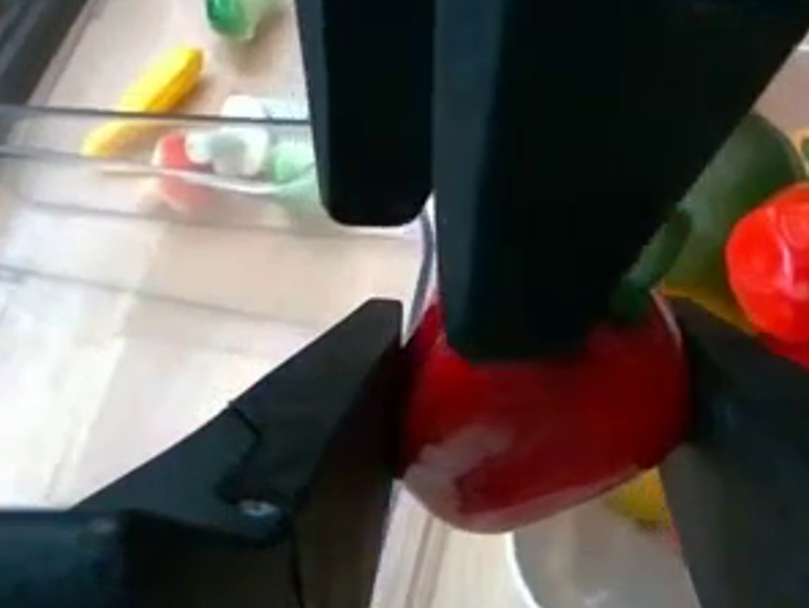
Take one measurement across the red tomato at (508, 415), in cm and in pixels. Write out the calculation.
Actual size ~ 2.9 cm
Endpoints: (403, 417), (687, 414)
Size in the image = sqrt((687 - 403)**2 + (417 - 414)**2) = 284 px
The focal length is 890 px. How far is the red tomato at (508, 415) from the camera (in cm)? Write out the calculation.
Depth = focal length * actual size / size in the image = 890 * 2.9 / 284 = 9.1 cm
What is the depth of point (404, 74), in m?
0.100
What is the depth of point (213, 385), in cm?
31.3
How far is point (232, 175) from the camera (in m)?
0.355
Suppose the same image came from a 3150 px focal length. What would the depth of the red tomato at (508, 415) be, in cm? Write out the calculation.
Depth = focal length * actual size / size in the image = 3150 * 2.9 / 284 = 32.2 cm
